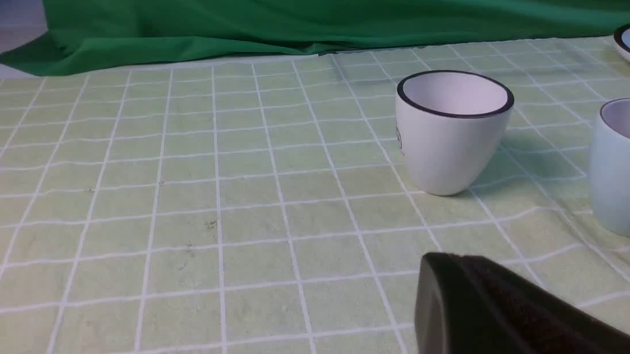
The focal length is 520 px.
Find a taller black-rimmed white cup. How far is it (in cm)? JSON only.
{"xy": [452, 130], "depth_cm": 33.5}
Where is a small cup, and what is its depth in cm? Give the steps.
Location: (613, 165)
Edges: (608, 102), (608, 229)
Apparent size = 229 − 102 = 127 px
Real size ≈ 8.4 cm
Distance from the camera = focal length × real size / apparent size = 520 × 8.4 / 127 = 34.4 cm
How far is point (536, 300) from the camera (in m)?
0.10
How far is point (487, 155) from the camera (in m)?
0.36
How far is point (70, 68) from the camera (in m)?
0.59
